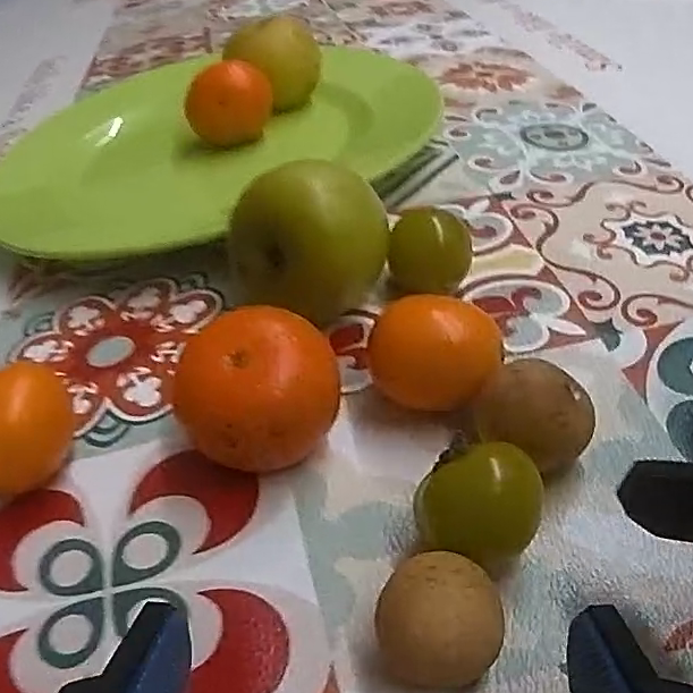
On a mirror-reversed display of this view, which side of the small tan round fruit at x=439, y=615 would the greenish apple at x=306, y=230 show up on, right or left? Right.
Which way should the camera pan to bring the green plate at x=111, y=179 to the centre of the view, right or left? Left.
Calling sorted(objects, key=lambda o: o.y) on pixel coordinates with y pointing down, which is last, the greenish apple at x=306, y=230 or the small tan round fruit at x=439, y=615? The small tan round fruit.
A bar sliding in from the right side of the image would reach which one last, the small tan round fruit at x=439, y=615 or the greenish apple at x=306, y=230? The greenish apple.
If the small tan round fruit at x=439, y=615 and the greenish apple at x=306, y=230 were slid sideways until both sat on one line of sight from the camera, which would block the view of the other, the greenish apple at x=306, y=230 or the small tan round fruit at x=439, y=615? The small tan round fruit.
